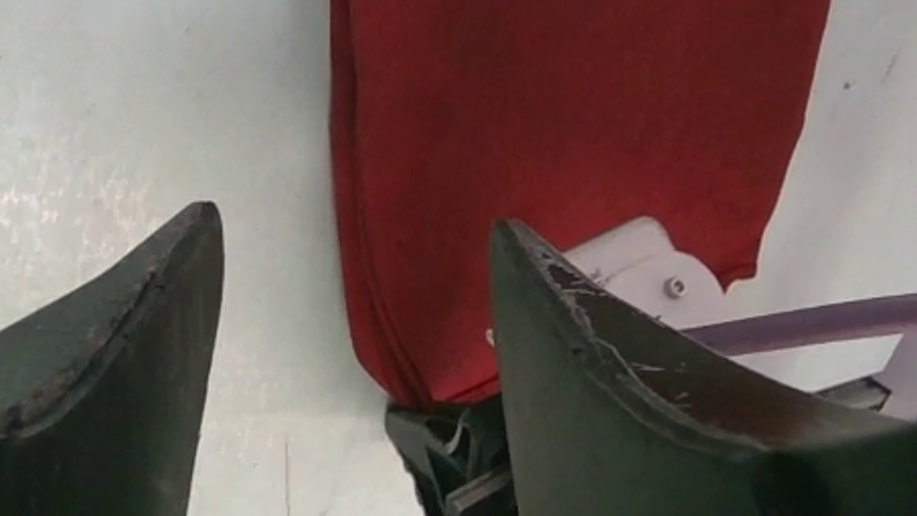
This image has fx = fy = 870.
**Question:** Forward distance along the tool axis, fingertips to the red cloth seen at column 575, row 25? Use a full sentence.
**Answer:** For the fingertips to be even with the red cloth, the arm must advance 15.3 centimetres.

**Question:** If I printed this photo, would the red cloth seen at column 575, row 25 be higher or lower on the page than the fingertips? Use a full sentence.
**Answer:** The red cloth seen at column 575, row 25 is higher in the photo.

